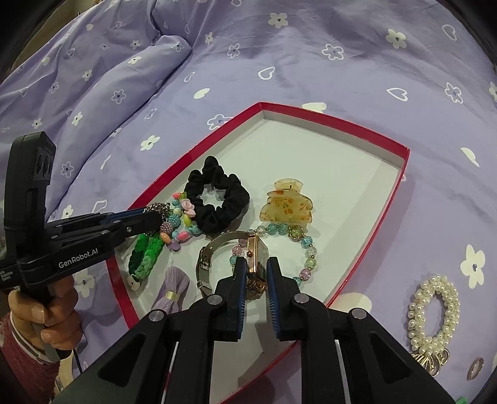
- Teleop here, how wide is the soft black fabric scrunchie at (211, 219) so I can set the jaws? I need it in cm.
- 5.3 centimetres
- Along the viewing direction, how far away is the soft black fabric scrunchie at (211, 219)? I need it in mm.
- 164 millimetres
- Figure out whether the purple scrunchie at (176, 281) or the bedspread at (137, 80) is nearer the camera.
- The purple scrunchie
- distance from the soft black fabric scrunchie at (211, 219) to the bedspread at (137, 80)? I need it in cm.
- 53.7 centimetres
